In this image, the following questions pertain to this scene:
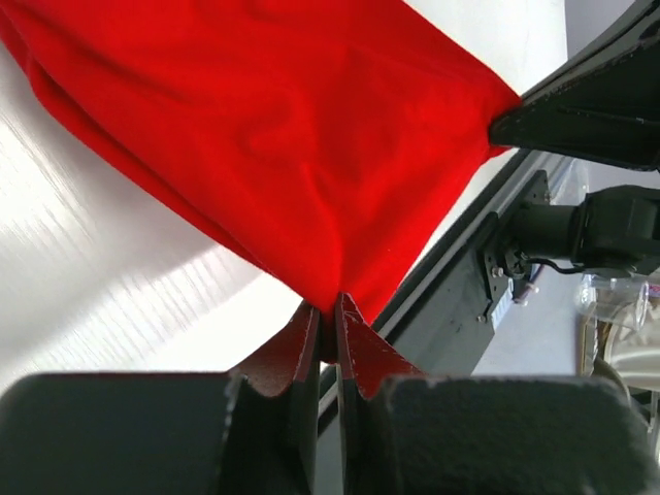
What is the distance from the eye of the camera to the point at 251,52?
17.6 centimetres

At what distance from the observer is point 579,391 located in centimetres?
3.1

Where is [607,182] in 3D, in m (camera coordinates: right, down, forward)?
(0.498, -0.139, 0.688)

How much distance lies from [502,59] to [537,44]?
0.108 metres

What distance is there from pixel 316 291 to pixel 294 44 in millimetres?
126

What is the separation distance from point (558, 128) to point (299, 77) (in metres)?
0.138

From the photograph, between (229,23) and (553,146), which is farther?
(553,146)

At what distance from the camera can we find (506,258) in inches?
17.33

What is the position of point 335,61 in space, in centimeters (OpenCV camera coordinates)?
(0.6, -10.2, 20.3)

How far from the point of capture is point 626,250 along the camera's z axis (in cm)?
37.8

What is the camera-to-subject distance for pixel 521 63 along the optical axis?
448 millimetres

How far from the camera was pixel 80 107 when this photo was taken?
0.142m

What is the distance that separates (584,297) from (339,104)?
2.468 ft

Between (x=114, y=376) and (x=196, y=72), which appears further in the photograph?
(x=196, y=72)

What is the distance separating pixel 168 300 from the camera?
0.637ft

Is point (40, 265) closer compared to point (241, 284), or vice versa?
point (40, 265)

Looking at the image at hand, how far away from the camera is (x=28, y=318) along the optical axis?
0.513 feet
